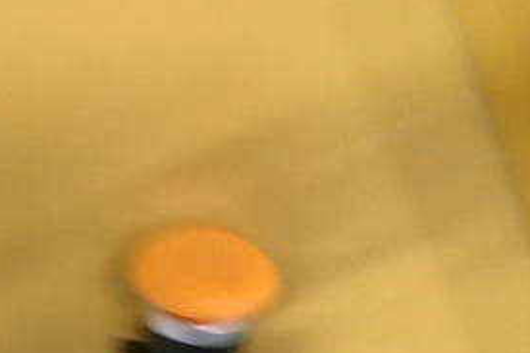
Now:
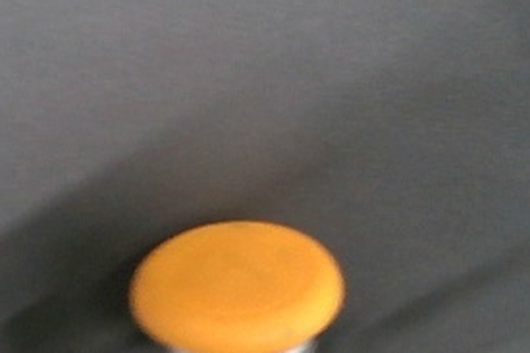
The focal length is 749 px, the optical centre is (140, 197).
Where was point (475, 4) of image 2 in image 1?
out of view
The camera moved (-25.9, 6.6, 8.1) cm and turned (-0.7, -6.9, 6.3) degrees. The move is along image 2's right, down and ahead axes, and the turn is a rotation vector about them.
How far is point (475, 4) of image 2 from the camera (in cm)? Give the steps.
Match in image 1: out of view, so can't triangulate
Depth by eye ≈ 14.1 cm
